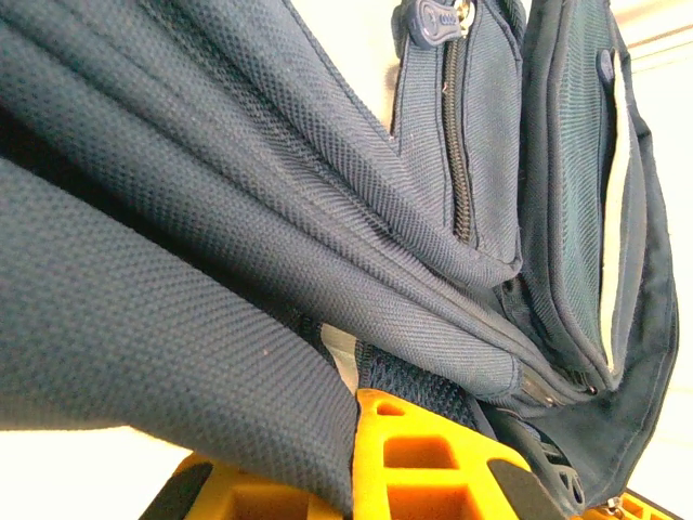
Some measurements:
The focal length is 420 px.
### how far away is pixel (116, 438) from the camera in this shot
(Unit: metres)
From where the picture was taken, pixel (116, 438) is about 0.123m away.

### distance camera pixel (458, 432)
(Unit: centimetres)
Measured from the camera, pixel (458, 432) is 7.1cm away.

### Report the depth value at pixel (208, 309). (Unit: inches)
From where the picture was taken, pixel (208, 309) is about 2.3in away.

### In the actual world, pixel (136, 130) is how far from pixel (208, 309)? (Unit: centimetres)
The distance separating pixel (136, 130) and pixel (208, 309) is roughly 3.1cm.

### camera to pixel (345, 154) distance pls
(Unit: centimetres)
In this image, the depth of pixel (345, 154) is roughly 9.3cm.

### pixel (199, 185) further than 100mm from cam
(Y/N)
N.

